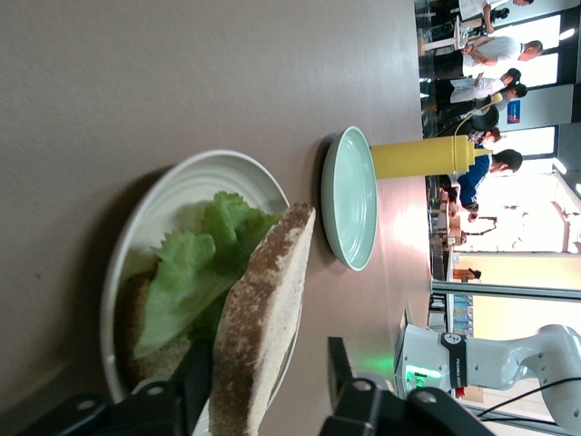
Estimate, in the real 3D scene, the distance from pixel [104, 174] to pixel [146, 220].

About 3.2 cm apart.

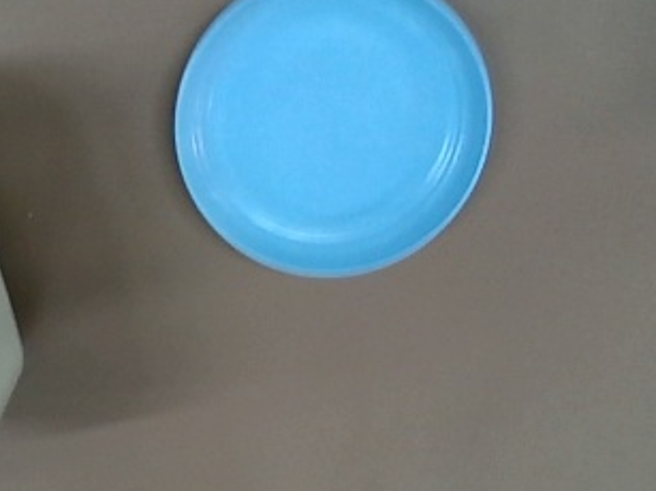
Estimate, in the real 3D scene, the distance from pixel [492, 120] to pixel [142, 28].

About 23.5 cm apart.

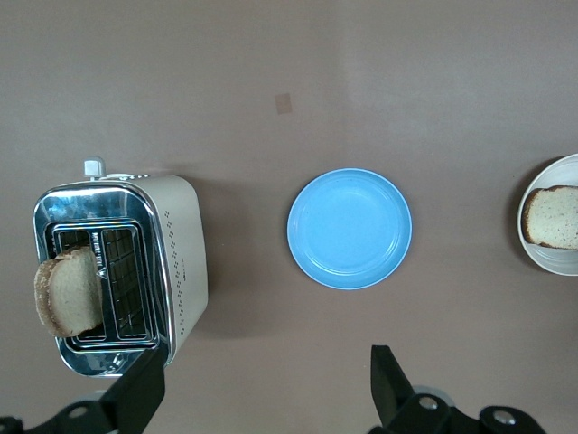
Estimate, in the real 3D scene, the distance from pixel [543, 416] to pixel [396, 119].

About 60.2 cm apart.

